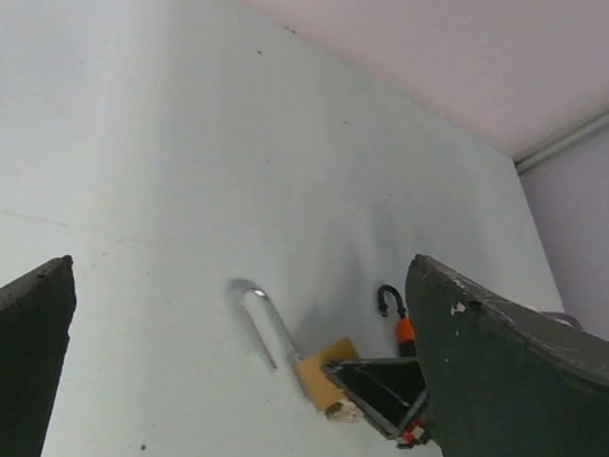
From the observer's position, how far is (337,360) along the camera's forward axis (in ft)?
1.718

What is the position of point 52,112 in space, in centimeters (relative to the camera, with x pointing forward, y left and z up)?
(45.4, 21.5, 9.9)

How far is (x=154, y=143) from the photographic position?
0.514 meters

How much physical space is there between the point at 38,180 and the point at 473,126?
774 mm

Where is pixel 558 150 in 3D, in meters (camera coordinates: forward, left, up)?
(1.054, -0.456, 0.142)

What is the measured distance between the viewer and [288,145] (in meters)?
0.647

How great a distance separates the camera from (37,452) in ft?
0.390

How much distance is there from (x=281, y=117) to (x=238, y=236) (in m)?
0.191

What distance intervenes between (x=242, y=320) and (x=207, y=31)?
349 millimetres

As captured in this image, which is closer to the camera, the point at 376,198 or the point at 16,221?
the point at 16,221

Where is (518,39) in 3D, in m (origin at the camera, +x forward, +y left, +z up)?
(0.839, -0.311, 0.277)

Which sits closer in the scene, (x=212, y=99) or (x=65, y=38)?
(x=65, y=38)

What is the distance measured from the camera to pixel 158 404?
41.1 cm

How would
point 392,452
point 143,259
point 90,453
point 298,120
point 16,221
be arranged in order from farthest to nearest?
point 298,120, point 392,452, point 143,259, point 16,221, point 90,453

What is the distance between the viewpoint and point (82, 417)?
37.1cm

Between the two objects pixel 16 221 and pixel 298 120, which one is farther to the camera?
pixel 298 120

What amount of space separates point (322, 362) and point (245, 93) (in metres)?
0.314

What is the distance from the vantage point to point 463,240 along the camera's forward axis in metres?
0.817

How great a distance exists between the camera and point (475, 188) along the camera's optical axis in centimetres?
91.2

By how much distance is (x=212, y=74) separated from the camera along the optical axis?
0.614m

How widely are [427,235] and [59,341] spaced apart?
2.172 feet

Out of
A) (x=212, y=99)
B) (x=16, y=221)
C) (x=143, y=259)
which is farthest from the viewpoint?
(x=212, y=99)

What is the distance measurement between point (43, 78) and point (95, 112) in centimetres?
5.2
